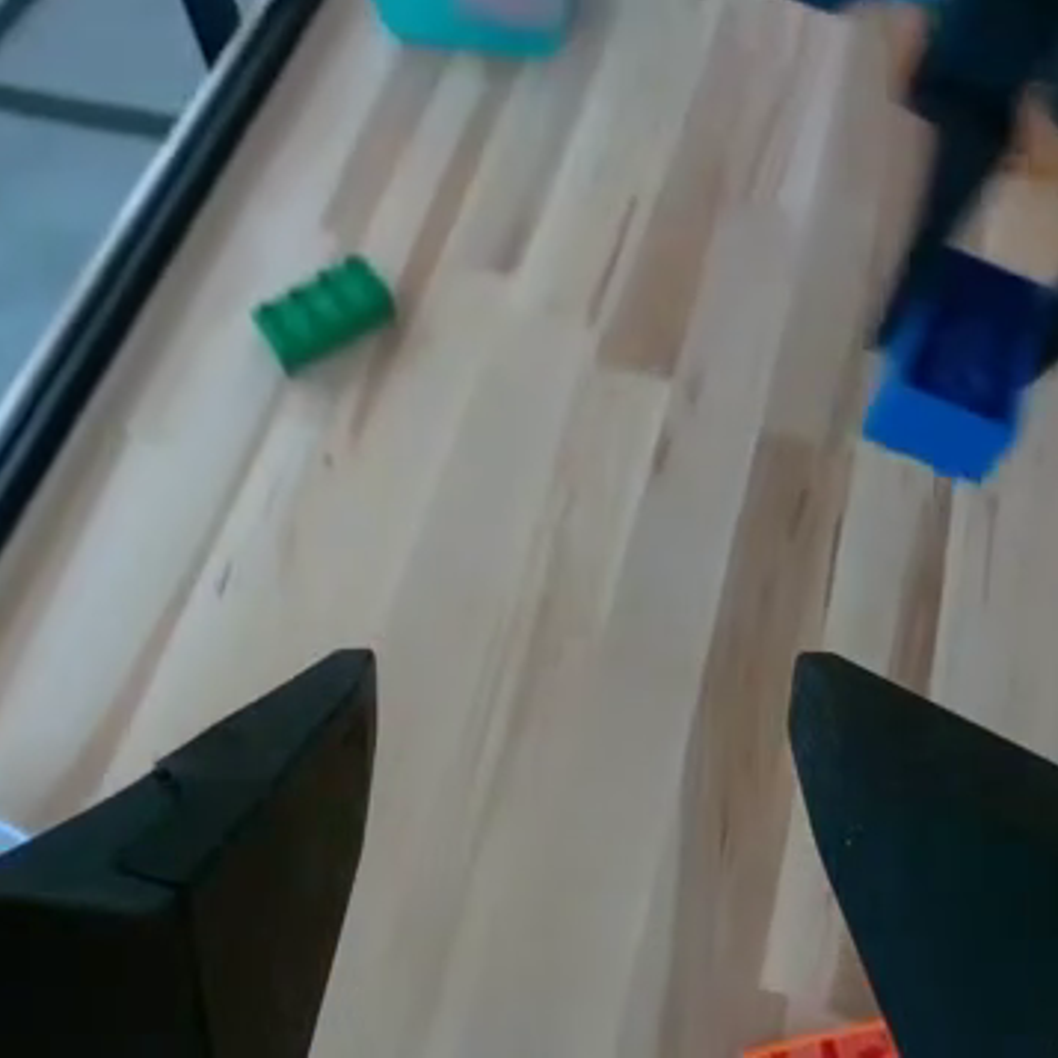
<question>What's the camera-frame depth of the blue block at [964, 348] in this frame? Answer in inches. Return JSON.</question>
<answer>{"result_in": 9.6}</answer>
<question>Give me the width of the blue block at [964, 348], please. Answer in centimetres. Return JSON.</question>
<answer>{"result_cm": 3.4}</answer>
